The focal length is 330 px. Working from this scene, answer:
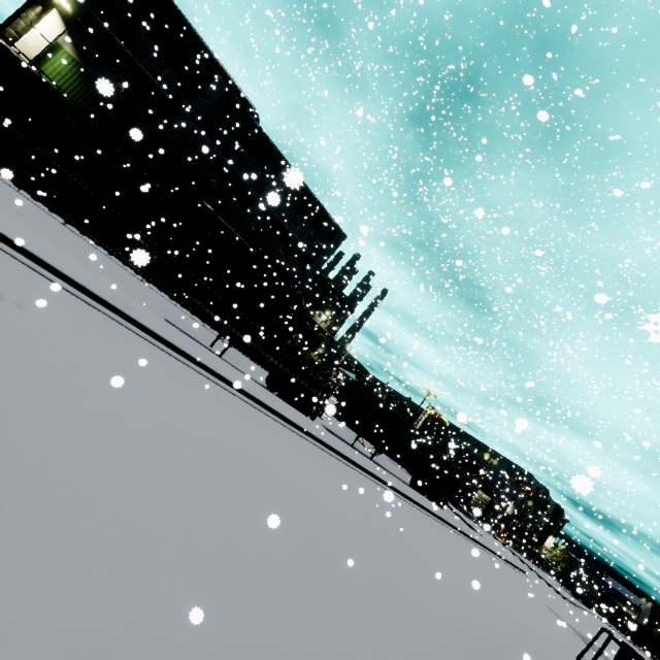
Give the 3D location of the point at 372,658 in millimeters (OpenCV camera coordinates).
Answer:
(577, 4424, 4445)

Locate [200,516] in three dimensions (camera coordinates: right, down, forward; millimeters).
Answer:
(-1746, 2512, 4453)

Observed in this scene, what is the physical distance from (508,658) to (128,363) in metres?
11.7

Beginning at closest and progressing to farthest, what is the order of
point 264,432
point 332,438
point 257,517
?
point 257,517
point 264,432
point 332,438

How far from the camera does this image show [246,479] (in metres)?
6.48

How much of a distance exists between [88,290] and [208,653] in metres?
9.23

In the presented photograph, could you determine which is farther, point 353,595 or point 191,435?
point 191,435

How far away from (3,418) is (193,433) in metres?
3.30

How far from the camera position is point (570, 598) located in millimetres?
47469

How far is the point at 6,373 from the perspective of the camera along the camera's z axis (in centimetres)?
416

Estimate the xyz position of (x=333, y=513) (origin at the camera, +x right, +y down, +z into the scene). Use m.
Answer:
(0.09, 4.64, 8.36)

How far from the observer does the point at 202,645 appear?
9.54 ft

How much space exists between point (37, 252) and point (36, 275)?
1.04m

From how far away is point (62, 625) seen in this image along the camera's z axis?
2.31m

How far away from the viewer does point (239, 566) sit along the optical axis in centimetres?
412

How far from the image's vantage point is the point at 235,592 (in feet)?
12.1

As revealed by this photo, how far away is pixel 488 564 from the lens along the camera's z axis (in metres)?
20.1

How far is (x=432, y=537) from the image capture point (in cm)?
1487

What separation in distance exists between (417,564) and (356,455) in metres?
8.76

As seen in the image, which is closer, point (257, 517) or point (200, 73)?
point (257, 517)

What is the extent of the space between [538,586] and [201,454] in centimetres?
4075

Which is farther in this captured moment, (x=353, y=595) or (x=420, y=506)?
(x=420, y=506)

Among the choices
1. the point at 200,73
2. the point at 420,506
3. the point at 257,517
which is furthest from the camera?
the point at 200,73
